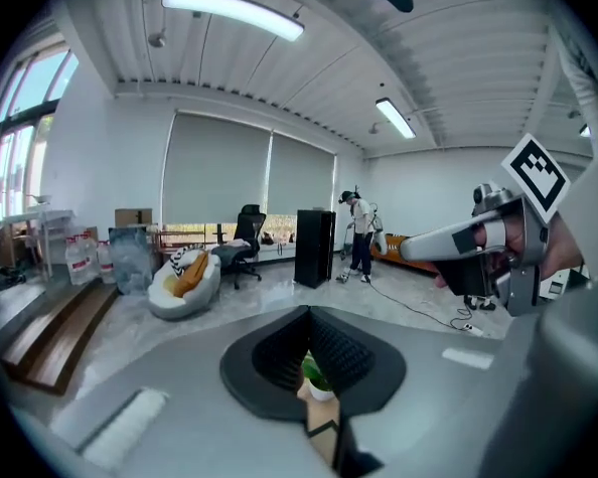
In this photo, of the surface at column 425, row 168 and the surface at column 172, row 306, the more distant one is the surface at column 425, row 168.
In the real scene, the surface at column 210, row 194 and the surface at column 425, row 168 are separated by 427cm, point to point.
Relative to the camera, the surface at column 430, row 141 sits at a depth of 198cm.
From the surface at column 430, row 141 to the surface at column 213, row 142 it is 386cm.
